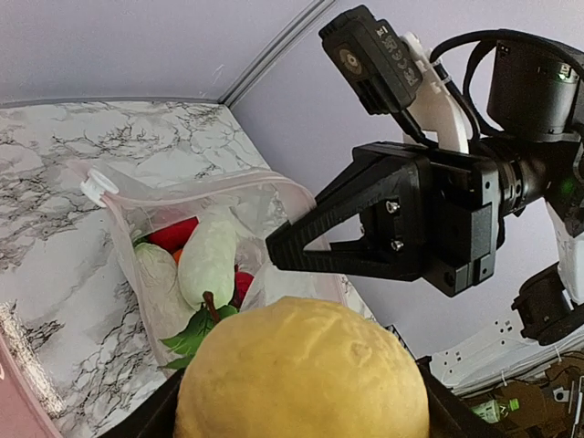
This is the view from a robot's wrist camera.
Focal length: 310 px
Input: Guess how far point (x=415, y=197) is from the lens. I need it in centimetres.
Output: 14.3cm
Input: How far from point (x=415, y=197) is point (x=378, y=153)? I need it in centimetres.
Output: 3.6cm
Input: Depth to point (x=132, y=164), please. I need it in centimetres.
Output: 42.2cm
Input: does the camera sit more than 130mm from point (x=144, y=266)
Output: yes
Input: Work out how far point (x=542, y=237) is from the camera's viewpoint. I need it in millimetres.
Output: 532mm
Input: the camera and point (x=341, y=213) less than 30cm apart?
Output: yes
